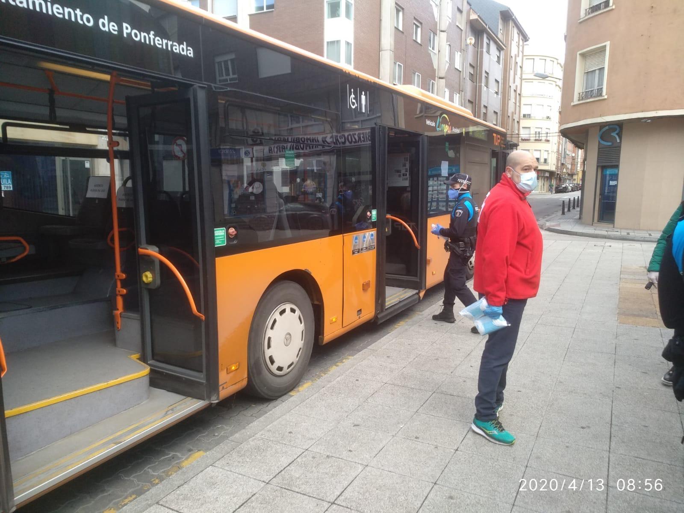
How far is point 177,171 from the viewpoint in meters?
3.60

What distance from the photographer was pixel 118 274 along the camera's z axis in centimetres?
416

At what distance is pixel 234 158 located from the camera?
3.71 metres

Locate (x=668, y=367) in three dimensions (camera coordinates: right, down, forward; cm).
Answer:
(328, 112, 499)

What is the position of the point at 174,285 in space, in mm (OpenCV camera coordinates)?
(-1265, 218, 3756)

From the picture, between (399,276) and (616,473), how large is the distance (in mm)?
4582

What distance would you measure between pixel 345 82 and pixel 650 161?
1752cm

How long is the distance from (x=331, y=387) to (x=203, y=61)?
9.60ft

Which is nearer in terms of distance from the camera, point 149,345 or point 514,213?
point 514,213

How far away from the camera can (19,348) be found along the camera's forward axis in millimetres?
4152

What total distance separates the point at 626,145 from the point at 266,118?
752 inches

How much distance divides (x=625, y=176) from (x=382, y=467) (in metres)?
19.5

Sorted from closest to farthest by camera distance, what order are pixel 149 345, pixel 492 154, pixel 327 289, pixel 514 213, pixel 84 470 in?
pixel 84 470, pixel 514 213, pixel 149 345, pixel 327 289, pixel 492 154

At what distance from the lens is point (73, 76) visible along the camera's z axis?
4164 millimetres

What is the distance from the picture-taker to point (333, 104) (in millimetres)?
4984

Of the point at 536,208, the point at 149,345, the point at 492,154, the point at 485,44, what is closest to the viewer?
the point at 149,345

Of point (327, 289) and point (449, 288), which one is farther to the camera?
point (449, 288)

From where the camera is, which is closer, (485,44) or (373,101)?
(373,101)

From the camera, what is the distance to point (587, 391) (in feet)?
14.6

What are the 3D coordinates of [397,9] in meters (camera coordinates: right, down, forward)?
(2.95, -13.10, 26.33)

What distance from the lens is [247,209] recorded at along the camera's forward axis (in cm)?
386

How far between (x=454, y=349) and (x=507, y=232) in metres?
2.59

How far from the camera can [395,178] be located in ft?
24.5
